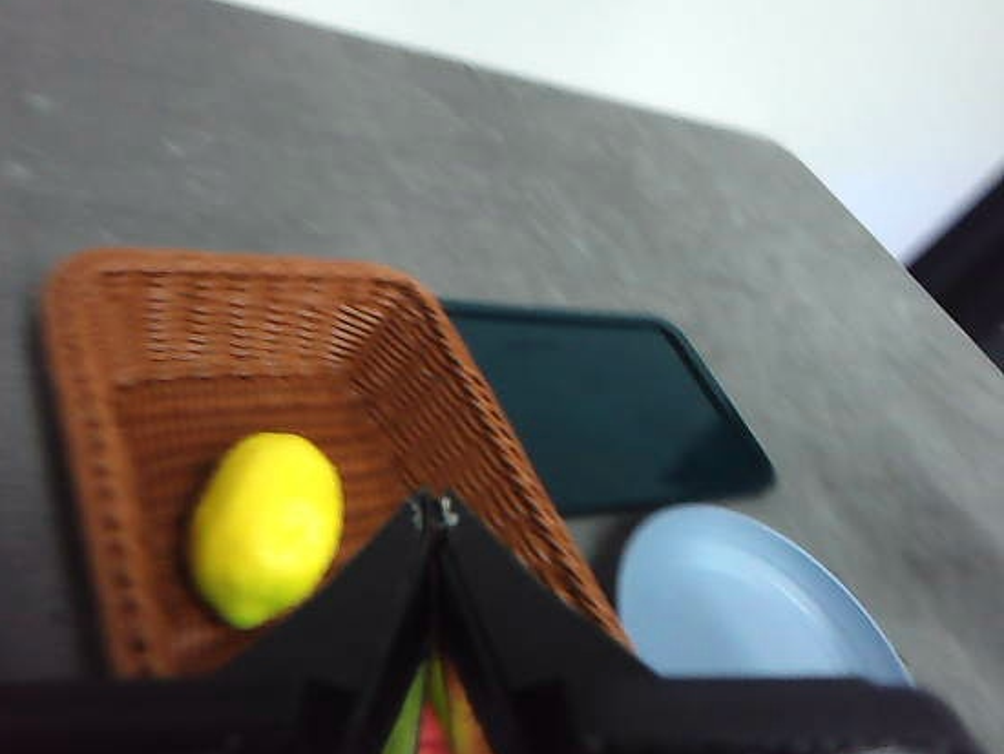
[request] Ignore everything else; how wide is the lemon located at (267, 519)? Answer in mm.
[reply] 55mm
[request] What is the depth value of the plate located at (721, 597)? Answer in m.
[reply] 0.476m
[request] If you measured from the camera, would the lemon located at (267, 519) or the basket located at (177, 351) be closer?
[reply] the lemon
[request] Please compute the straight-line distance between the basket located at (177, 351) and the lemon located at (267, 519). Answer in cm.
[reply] 12.3cm
